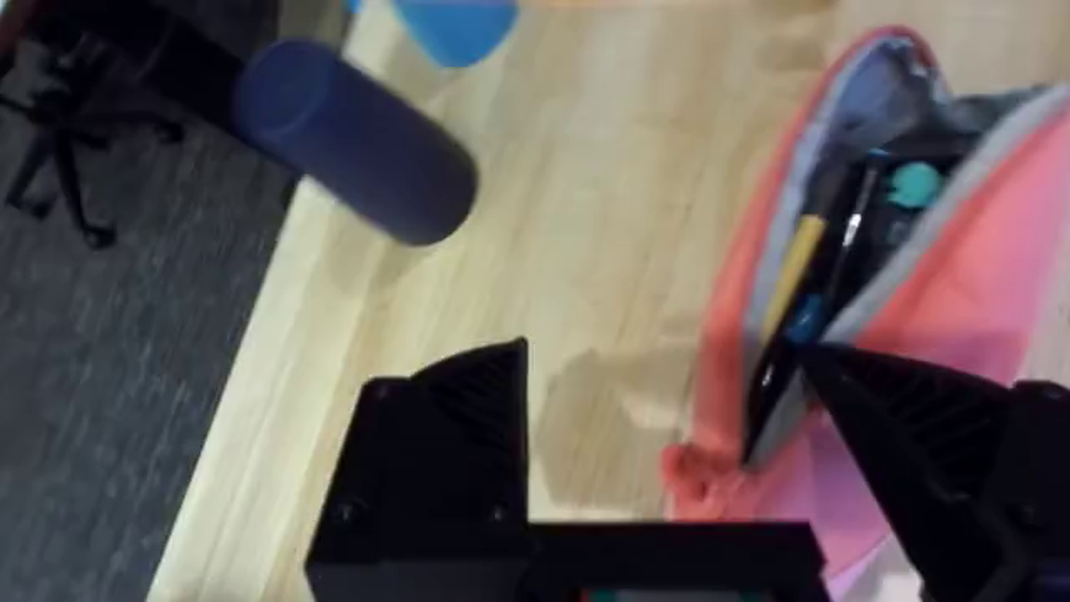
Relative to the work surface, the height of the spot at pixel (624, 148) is 0.0 cm.
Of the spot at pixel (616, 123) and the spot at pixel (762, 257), the spot at pixel (616, 123) is lower.
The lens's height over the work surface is 30.7 cm.
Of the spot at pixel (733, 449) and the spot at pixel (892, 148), the spot at pixel (733, 449) is higher.
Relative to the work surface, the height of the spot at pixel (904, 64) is 6.2 cm.
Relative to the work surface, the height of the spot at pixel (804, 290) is 3.7 cm.
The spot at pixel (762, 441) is 9.0 cm above the work surface.
